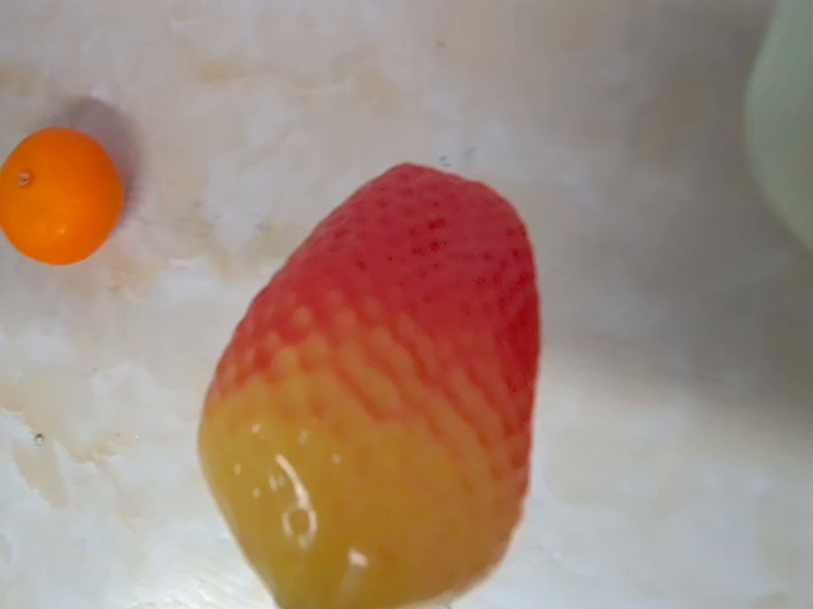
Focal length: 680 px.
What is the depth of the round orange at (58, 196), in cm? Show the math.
Actual span ≈ 4.1 cm
Endpoints: (21, 252), (95, 141)
Span in the image = √((95 - 21)² + (252 - 141)²) = 133 px
Distance from the camera = focal length · actual span / span in the image = 680 · 4.1 / 133 = 21.0 cm
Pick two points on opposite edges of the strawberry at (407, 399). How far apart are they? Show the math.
Actual span ≈ 4.1 cm
Endpoints: (213, 382), (532, 410)
Span in the image = √((532 - 213)² + (410 - 382)²) = 320 px
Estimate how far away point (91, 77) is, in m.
0.249
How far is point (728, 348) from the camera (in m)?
0.182
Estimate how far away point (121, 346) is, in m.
0.236
